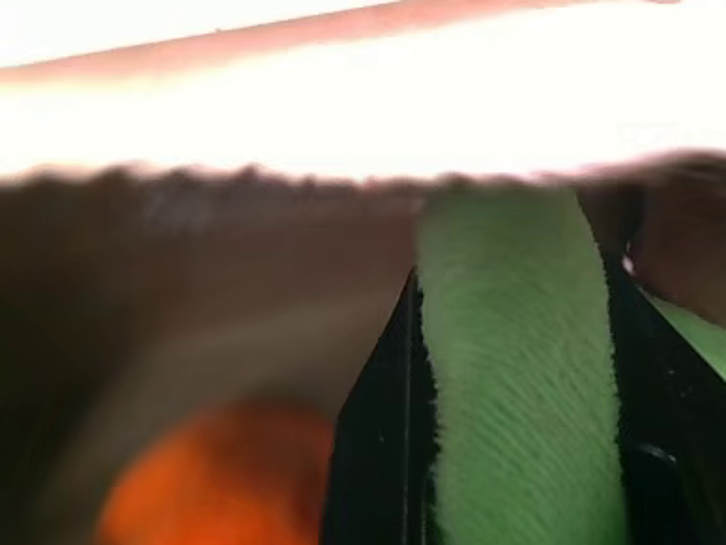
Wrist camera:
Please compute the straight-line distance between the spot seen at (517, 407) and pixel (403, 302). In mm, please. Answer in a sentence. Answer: Pixel (403, 302) lies at a distance from the spot seen at (517, 407) of about 15 mm.
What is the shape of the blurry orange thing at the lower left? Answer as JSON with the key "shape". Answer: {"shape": "round"}
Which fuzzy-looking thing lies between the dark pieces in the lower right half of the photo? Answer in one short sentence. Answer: A green fuzzy strip lies between the dark pieces.
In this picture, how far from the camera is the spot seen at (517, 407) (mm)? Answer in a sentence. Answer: The range from the camera to the spot seen at (517, 407) is 67 mm.
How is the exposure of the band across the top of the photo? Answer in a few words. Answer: Overexposed, almost pure white.
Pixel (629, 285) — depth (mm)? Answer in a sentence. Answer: Looking through the camera, pixel (629, 285) is about 70 mm away.
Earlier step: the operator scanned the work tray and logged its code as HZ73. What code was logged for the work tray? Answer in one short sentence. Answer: The work tray's code was logged as HZ73.
